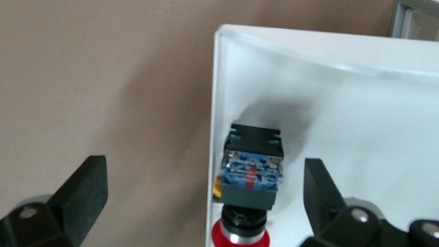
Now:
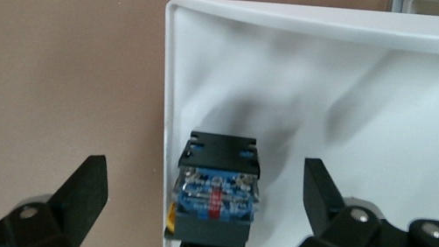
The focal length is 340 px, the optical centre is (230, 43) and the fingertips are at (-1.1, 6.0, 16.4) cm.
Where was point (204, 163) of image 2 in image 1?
[243, 148]
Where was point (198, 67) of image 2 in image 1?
[238, 77]
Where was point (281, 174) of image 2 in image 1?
[300, 156]
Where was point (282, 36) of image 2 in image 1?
[303, 61]
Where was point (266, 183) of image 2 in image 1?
[288, 163]
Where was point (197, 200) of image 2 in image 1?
[237, 174]
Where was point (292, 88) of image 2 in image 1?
[309, 94]
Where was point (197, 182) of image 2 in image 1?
[238, 162]
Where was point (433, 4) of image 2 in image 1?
[427, 20]
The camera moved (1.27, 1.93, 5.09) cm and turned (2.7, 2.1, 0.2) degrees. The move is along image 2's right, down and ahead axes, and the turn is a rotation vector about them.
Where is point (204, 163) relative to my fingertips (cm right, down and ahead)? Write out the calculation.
Same point in image 1: (243, 148)
Lens distortion: small
Without the rotation = (243, 148) rotated by (-2.7, -2.1, -0.2) degrees = (231, 166)
Shift in x = 231 - 204 = 27 px
Pixels from centre = 231 - 230 = 1 px
Depth = (focal length * move right - pixels from centre * move ahead) / shift = (340 * 1.27 - 1 * 5.09) / 27 = (431.8 - 5.09) / 27 = 426.71 / 27 = 15.8 cm
Right of the camera = (x - centre x) * depth / focal length = (204 - 230) * 15.8 / 340 = -1.2 cm
Down from the camera = (y - centre y) * depth / focal length = (163 - 43) * 15.8 / 340 = 5.6 cm
Offset = (right, down, depth) - fingertips = (-1.2, 5.6, 15.8) - (-1.1, 6.0, 16.4) = (-0.1, -0.4, -0.6) cm
Between the fingers? yes
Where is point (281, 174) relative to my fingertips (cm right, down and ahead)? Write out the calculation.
Same point in image 1: (300, 156)
Lens distortion: small
Without the rotation = (300, 156) rotated by (-2.7, -2.1, -0.2) degrees = (289, 173)
Shift in x = 289 - 281 = 8 px, too small to triangulate
Depth ≈ 19.7 cm
Right of the camera = (x - centre x) * depth / focal length = (281 - 230) * 19.7 / 340 = 3.0 cm
Down from the camera = (y - centre y) * depth / focal length = (174 - 43) * 19.7 / 340 = 7.6 cm
Offset = (right, down, depth) - fingertips = (3.0, 7.6, 19.7) - (-1.1, 6.0, 16.4) = (4.1, 1.6, 3.3) cm
Between the fingers? no
